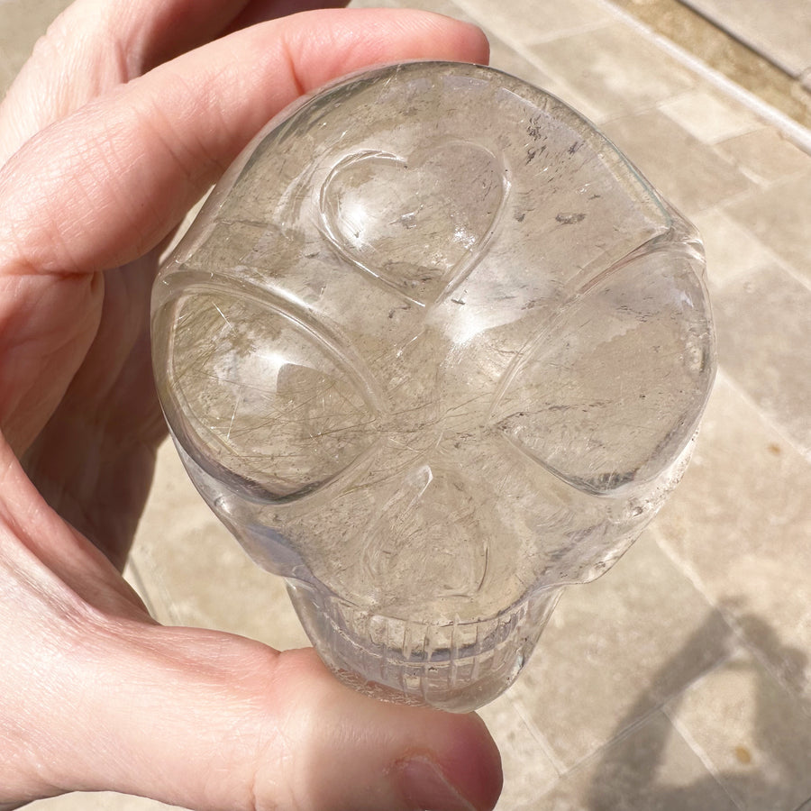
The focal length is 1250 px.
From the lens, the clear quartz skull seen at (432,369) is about 14.4 cm away.
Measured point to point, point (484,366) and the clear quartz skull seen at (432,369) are 0.6 cm apart.
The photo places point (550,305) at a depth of 14.4 cm.
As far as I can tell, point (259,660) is 15.3 cm from the camera.
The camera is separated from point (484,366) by 14.3 cm.
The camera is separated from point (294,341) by 14.3 cm.
